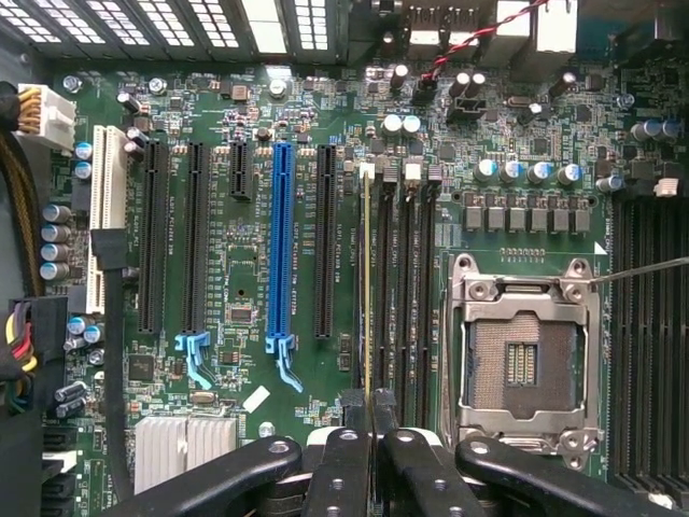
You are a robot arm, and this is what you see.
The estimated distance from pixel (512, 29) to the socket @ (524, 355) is 15 centimetres.
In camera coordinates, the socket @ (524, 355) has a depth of 20 centimetres.
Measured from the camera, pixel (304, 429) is 20 centimetres away.
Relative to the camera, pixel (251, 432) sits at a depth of 20 centimetres.
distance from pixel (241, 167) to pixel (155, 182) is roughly 4 centimetres
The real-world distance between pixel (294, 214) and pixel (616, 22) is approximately 17 centimetres.
